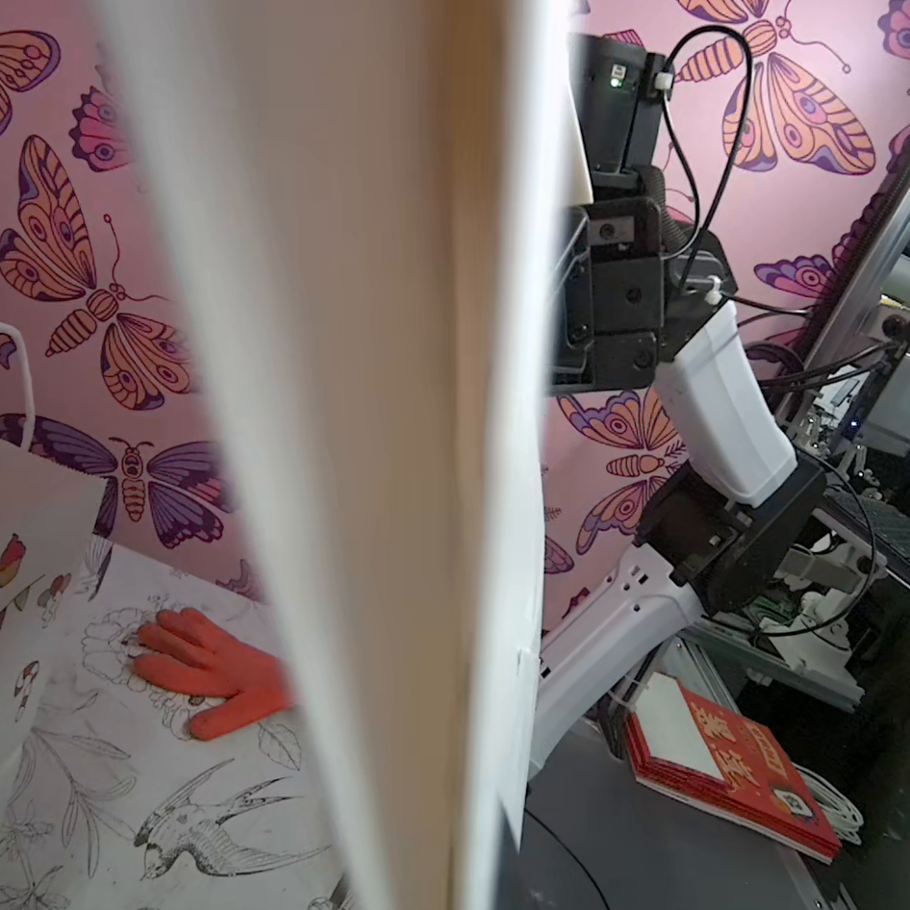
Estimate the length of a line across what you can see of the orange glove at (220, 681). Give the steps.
Physical size ≈ 14.5 cm
Opposite edges: (159, 613), (255, 720)
Size in the image = √((255 - 159)² + (720 - 613)²) = 144 px
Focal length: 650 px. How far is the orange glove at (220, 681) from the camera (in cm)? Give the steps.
Depth = focal length · physical size / size in the image = 650 · 14.5 / 144 = 65.5 cm
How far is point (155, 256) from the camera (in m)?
0.701
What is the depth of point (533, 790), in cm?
68.6
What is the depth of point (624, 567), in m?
0.536
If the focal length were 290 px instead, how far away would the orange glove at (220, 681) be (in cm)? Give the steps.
Depth = focal length · physical size / size in the image = 290 · 14.5 / 144 = 29.2 cm
